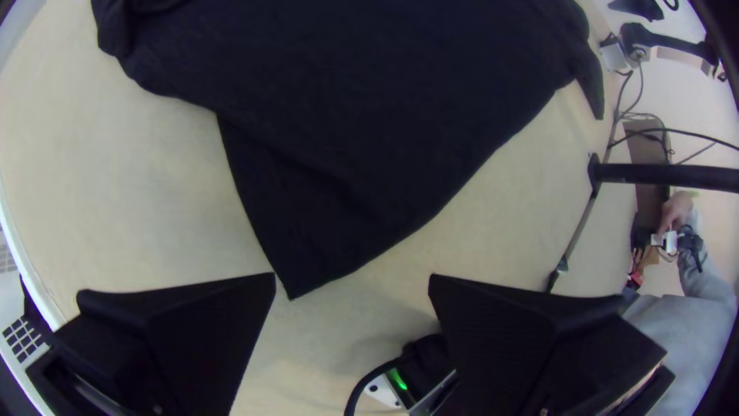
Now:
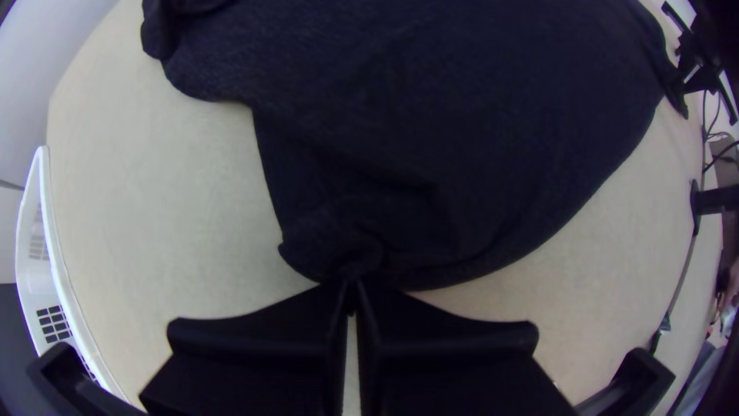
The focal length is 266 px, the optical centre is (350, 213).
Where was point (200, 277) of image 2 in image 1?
[182, 249]
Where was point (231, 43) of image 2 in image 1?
[190, 46]
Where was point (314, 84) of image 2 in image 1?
[266, 89]
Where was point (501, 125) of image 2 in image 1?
[405, 119]
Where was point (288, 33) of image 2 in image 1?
[242, 40]
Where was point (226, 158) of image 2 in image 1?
[195, 149]
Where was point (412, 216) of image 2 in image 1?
[340, 186]
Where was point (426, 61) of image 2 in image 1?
[352, 70]
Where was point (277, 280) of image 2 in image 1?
[246, 240]
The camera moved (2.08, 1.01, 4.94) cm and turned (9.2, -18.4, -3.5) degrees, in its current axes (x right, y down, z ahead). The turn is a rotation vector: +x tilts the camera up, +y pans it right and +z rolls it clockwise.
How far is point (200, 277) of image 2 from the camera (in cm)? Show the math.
In image 1: (182, 249)
Lens distortion: too large to triangulate
Depth ≈ 12.9 cm
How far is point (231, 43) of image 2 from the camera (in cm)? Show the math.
In image 1: (190, 46)
Lens distortion: too large to triangulate
Depth ≈ 13.3 cm
